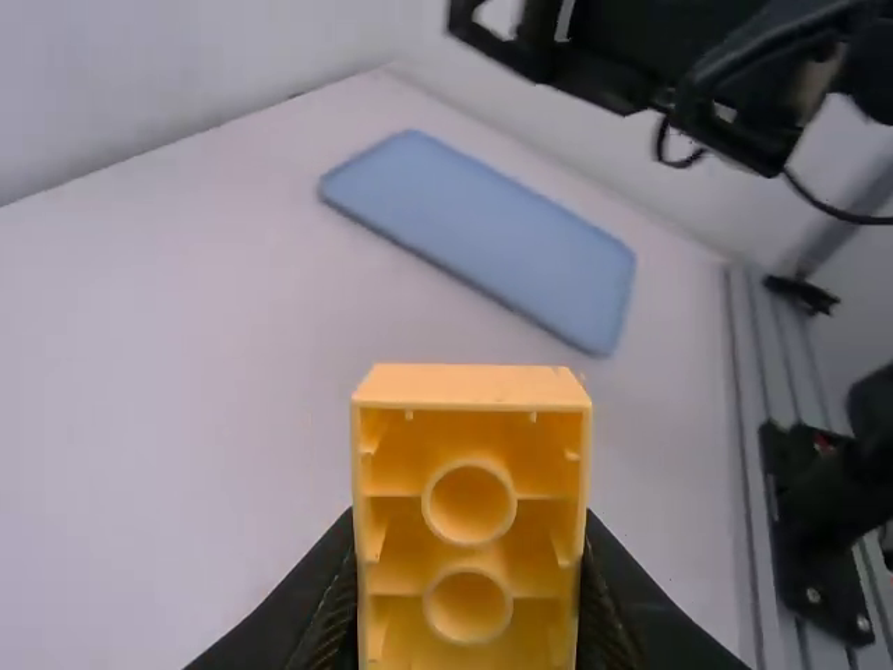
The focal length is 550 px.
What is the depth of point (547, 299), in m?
0.62
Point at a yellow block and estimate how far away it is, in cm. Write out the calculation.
Position in the image: (472, 452)
Opposite edges: (355, 517), (585, 517)
Span in the image = 585 − 355 = 230 px
Physical span ≈ 3.2 cm
Depth = focal length × physical span / span in the image = 550 × 3.2 / 230 = 7.7 cm
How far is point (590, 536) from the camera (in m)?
0.08
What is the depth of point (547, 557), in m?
0.08
